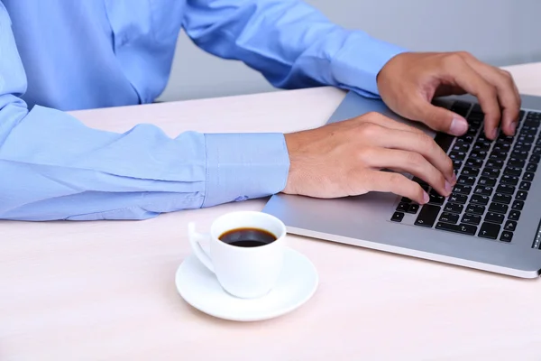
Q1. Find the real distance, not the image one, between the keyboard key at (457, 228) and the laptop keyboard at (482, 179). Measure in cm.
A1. 12.4 cm

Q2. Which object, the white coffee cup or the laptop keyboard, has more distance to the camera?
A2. The laptop keyboard

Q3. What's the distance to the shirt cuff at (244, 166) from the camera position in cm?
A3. 118.6 cm

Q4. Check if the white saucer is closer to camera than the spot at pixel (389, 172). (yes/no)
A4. Yes

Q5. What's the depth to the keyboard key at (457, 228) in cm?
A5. 111.4 cm

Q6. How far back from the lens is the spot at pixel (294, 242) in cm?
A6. 111.4 cm

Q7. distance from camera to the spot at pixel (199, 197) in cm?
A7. 117.4 cm

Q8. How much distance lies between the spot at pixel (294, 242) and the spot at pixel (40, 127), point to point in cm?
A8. 29.8 cm

